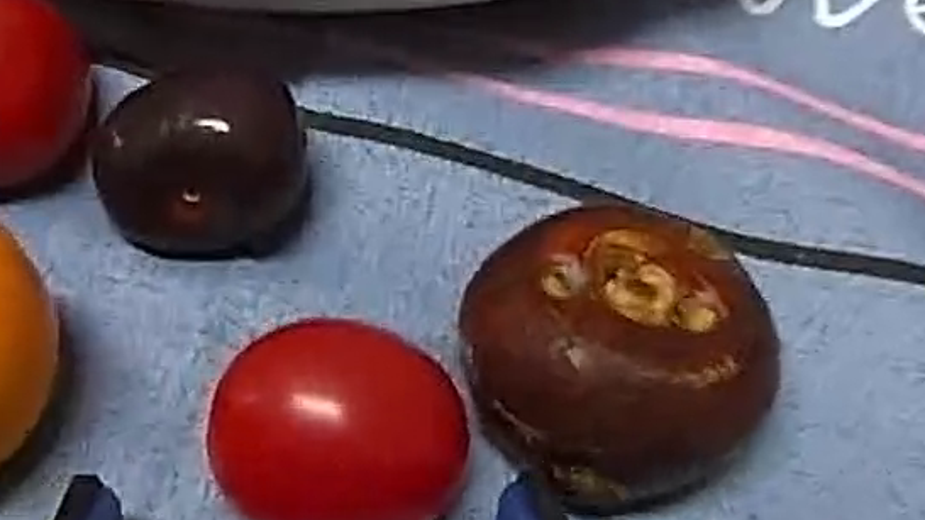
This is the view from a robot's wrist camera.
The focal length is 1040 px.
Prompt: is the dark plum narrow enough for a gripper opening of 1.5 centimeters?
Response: nope

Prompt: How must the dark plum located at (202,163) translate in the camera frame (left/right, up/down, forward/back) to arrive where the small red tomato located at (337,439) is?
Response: 1.8 centimeters to the right / 3.3 centimeters down / 3.2 centimeters back

